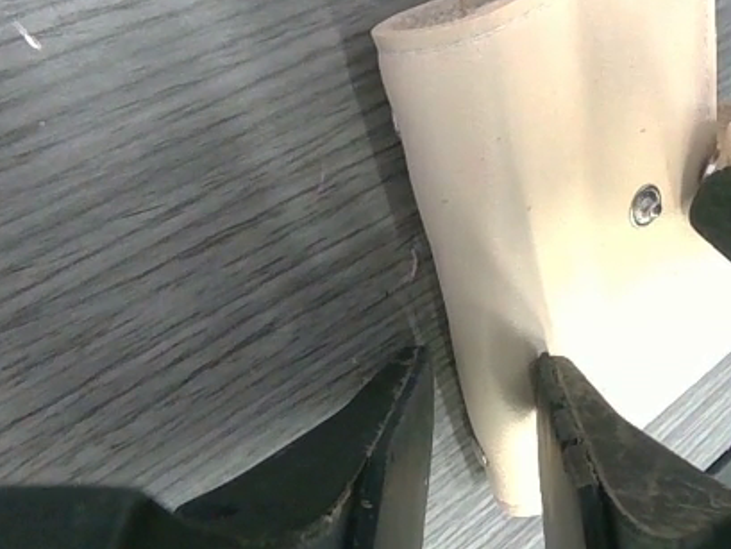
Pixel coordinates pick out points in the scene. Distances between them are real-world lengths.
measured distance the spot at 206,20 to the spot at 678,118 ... 8.7 cm
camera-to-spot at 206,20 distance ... 11.4 cm
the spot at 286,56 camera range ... 12.2 cm
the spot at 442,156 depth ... 12.6 cm
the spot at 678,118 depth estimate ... 14.2 cm
